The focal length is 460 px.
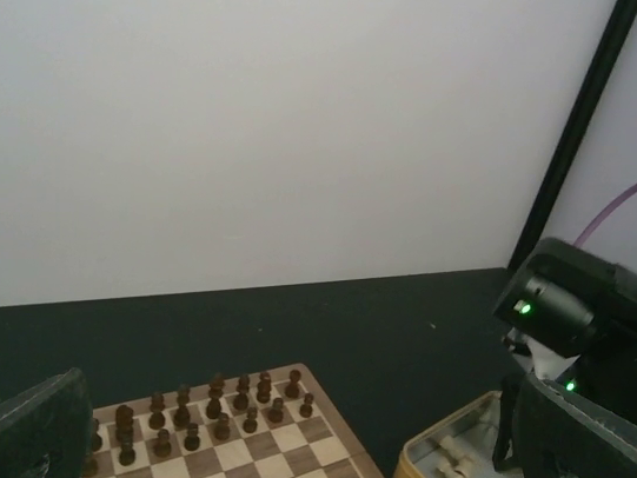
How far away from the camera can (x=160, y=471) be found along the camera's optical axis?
0.41 m

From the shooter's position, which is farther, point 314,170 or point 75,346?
point 314,170

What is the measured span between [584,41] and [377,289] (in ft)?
1.88

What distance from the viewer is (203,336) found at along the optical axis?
63.1cm

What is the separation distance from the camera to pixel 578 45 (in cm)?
83.1

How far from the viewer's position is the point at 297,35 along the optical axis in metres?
0.63

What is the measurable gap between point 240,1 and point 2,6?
0.27m

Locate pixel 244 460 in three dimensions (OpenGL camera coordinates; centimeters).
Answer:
(-7.2, -21.5, -44.0)

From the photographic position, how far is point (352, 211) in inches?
31.89

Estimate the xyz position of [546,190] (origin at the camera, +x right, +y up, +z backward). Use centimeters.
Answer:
(46.6, 10.0, -95.5)

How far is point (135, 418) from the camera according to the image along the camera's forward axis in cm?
46.1

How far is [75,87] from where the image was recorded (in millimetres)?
554

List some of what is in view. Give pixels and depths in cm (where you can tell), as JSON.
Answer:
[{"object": "tin", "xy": [424, 476]}, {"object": "board", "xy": [265, 476], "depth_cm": 43.0}]

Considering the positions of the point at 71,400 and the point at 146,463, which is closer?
the point at 71,400

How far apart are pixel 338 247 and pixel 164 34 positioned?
44.3 centimetres

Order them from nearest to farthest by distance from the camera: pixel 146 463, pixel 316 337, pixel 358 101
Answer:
pixel 146 463 < pixel 316 337 < pixel 358 101

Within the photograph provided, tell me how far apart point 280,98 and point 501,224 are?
0.56m

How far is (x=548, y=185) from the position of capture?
952 millimetres
